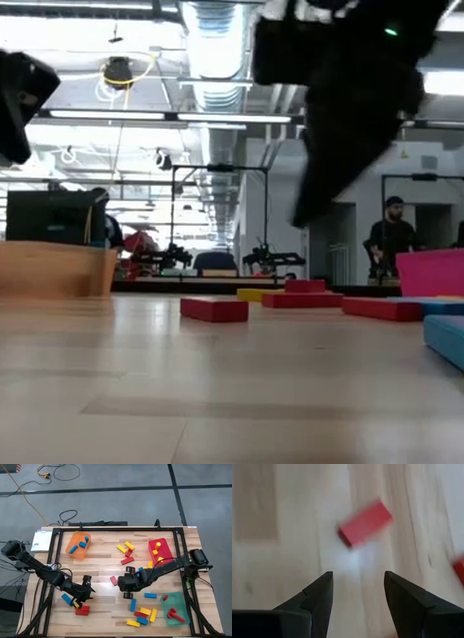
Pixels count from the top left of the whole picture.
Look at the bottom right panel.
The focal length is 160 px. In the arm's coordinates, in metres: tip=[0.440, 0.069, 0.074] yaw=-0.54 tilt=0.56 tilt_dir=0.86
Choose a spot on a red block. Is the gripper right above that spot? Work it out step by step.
Red block: at (365, 523)
Spot straight below the gripper: (345, 580)
Gap right in the picture ≈ 0.019 m
Gap up in the picture ≈ 0.063 m
Picture right, in the arm's axes = (cos(yaw), sin(yaw)) = (cos(-0.54), sin(-0.54)) = (0.858, -0.514)
Picture up, in the arm's axes = (-sin(yaw), cos(yaw)) = (0.514, 0.858)
Move = gap right * picture right + gap up * picture up = 0.019 * (0.858, -0.514) + 0.063 * (0.514, 0.858) = (0.049, 0.044) m
New position = tip + move = (0.440, 0.069) + (0.049, 0.044) = (0.489, 0.113) m
Length of the move = sqrt(0.049^2 + 0.044^2) = 0.066 m
Lined up (within 0.02 m)? 0.066 >= 0.02, so no
